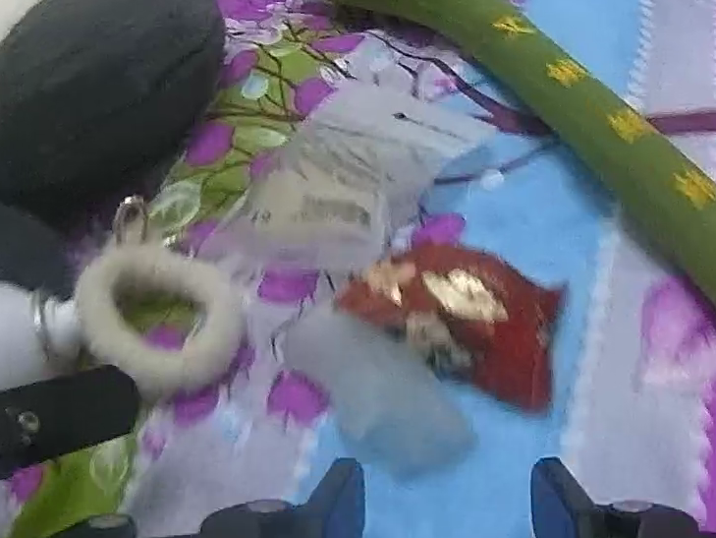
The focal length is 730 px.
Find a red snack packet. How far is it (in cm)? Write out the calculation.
Location: (469, 312)
Edges: (366, 270), (549, 350)
Size in pixels = sqrt((549 - 366)**2 + (350 - 270)**2) = 200 px
Physical size ~ 6.7 cm
Depth = focal length * physical size / size in pixels = 730 * 6.7 / 200 = 24.5 cm
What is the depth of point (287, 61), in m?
0.34
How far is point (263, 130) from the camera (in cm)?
31.4
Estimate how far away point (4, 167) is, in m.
0.26
